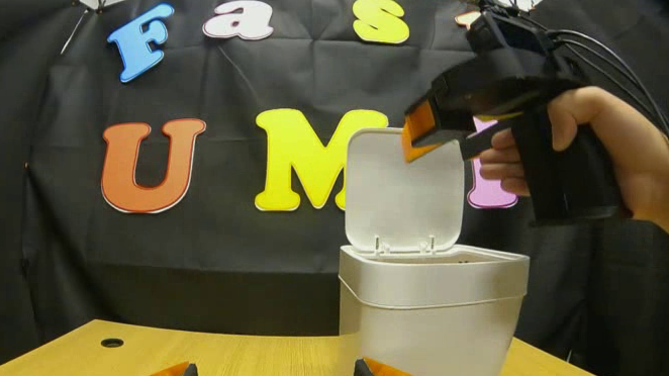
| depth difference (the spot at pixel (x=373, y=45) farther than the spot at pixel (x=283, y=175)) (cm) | 14.4 |
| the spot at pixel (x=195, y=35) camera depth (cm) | 83.4 |
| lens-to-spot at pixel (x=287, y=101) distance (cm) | 83.8 |
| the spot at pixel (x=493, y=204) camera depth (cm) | 82.6 |
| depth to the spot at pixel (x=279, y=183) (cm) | 78.1 |
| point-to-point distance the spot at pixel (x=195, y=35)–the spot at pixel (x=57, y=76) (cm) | 46.9 |
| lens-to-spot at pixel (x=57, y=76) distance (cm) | 68.0 |
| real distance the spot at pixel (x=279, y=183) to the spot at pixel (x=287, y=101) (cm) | 26.0 |
